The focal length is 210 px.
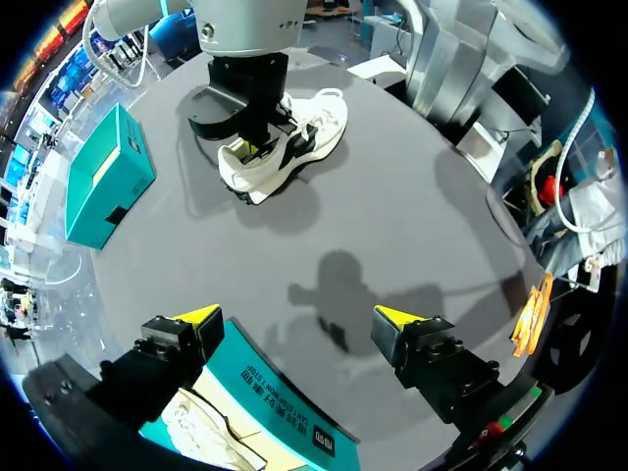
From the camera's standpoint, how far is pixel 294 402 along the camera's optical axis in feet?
0.845

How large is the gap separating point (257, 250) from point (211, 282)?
10.7cm

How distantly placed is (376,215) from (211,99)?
1.021 ft

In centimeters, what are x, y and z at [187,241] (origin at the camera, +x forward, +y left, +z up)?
(36.8, 24.0, -1.4)

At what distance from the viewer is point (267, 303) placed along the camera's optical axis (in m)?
0.332

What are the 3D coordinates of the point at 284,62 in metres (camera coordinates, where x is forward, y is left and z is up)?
(0.155, 0.024, 0.174)

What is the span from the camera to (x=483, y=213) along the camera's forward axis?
0.340 meters

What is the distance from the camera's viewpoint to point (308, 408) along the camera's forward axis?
27.0cm

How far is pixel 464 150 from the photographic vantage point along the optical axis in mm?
612

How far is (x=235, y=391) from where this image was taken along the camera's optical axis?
185 millimetres

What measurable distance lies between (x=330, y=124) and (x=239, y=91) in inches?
9.04

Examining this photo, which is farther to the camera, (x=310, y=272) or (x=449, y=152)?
(x=449, y=152)

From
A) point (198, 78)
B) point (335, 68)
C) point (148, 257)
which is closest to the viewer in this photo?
point (148, 257)

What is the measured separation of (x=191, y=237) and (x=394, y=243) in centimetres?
38.4

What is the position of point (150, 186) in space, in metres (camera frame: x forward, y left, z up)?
(0.410, 0.403, 0.123)

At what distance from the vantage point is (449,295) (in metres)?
0.310

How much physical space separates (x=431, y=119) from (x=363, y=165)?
0.570 meters

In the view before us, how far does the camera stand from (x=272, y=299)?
0.333 metres

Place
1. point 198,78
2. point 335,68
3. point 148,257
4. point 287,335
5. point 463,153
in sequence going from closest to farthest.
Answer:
point 287,335 < point 148,257 < point 335,68 < point 198,78 < point 463,153

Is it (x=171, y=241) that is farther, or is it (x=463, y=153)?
(x=463, y=153)

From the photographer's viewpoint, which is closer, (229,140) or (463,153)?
(229,140)

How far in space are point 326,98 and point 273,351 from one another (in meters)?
0.496

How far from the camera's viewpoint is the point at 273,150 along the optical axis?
0.302 metres
